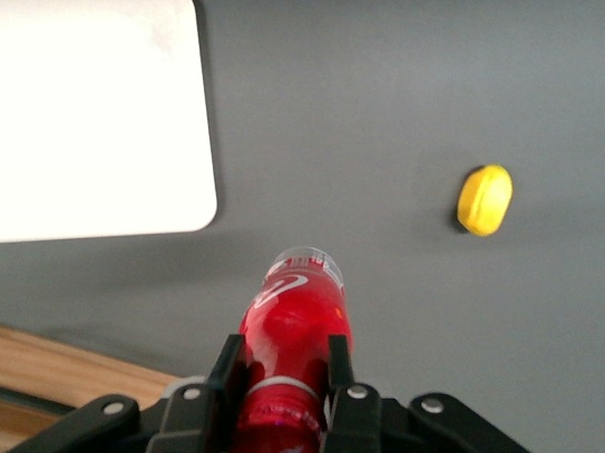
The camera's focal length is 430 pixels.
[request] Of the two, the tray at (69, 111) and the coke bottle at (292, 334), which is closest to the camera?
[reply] coke bottle
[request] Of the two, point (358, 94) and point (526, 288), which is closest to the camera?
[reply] point (358, 94)
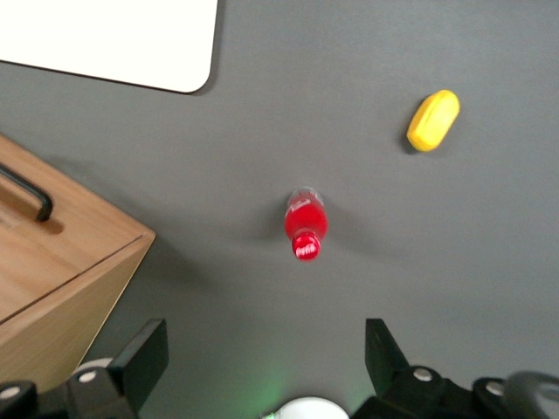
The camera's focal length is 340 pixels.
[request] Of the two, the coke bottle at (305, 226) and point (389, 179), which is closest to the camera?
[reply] coke bottle at (305, 226)
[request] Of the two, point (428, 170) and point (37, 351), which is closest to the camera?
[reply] point (37, 351)
